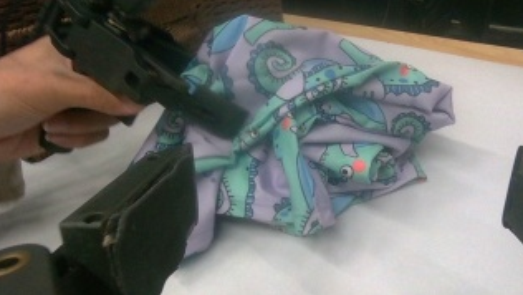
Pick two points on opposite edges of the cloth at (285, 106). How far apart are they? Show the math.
Physical size ≈ 15.2 cm
Endpoints: (240, 16), (339, 214)
Size in pixels = sqrt((339 - 240)^2 + (214 - 16)^2) = 221 px
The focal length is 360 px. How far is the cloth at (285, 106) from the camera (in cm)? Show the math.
Depth = focal length * physical size / size in pixels = 360 * 15.2 / 221 = 24.8 cm
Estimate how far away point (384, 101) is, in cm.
25.0
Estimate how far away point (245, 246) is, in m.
0.24
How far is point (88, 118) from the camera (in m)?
0.25
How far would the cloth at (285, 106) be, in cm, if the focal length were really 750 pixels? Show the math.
Depth = focal length * physical size / size in pixels = 750 * 15.2 / 221 = 51.6 cm
